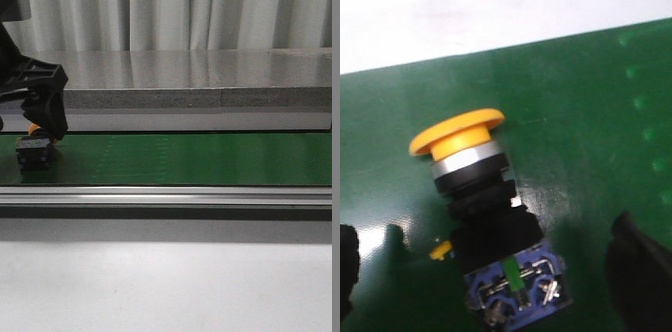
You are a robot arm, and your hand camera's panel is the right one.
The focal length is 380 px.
Q1. Measured only along the gripper's pointing direction, how far away from the fingertips is the button at [486, 243] (centimeters)?
A1. 2.6

